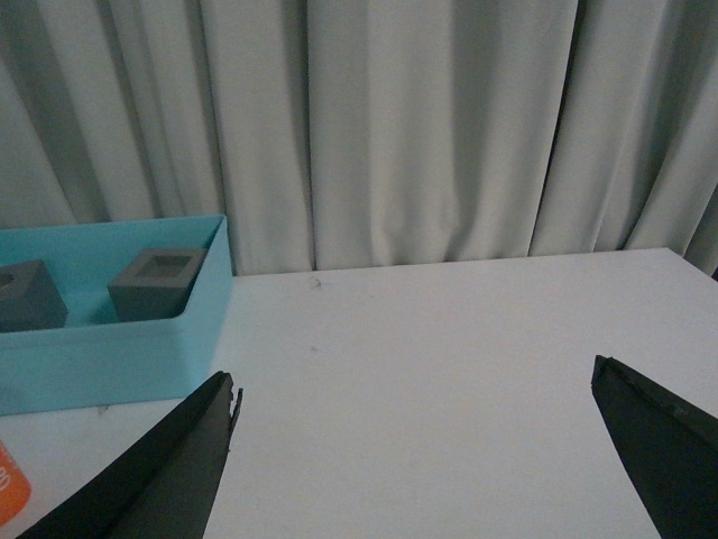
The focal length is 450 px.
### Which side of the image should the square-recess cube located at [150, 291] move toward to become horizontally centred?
Right

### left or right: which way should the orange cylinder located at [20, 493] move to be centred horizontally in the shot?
Right

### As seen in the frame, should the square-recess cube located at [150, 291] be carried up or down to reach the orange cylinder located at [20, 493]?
Down

